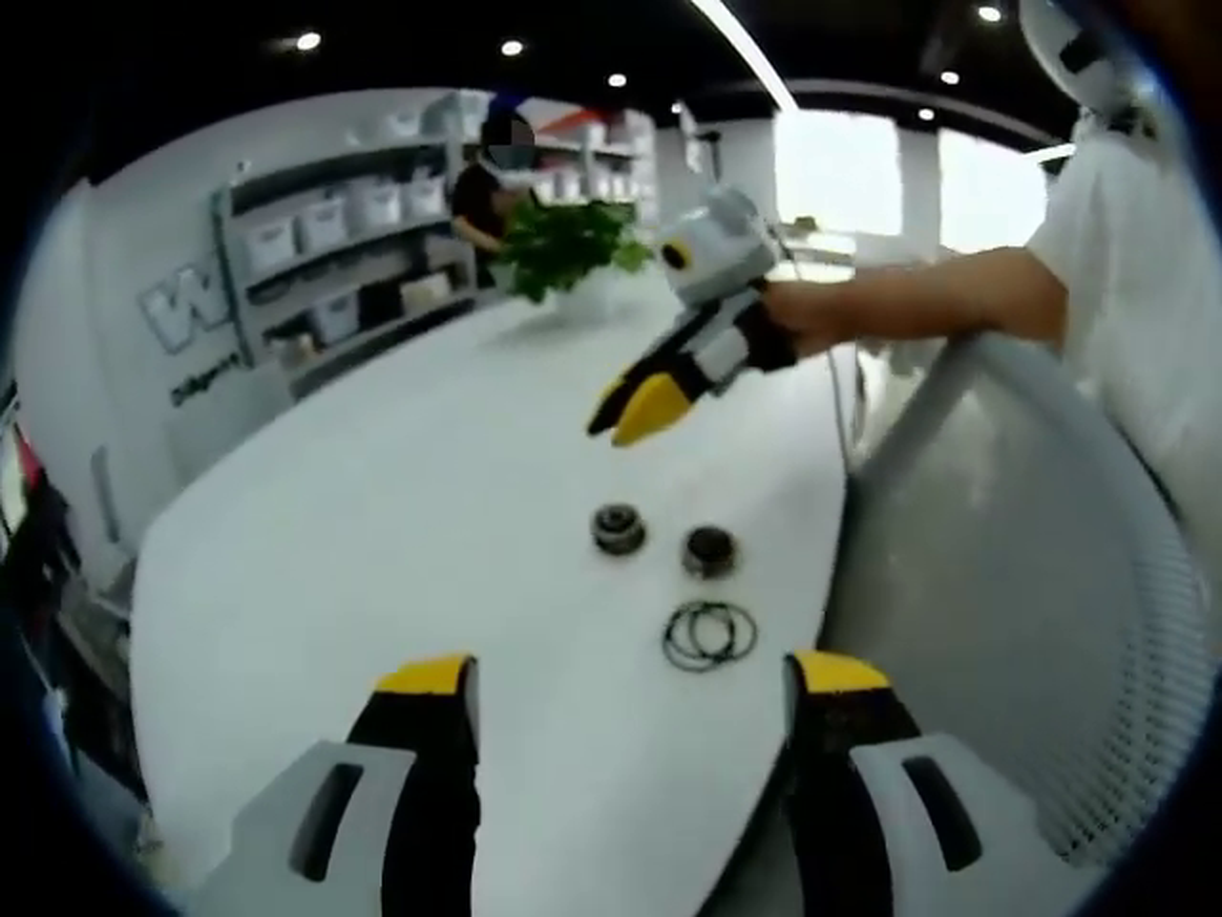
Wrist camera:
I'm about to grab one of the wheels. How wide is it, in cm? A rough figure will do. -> 4 cm
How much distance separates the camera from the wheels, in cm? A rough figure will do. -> 31 cm
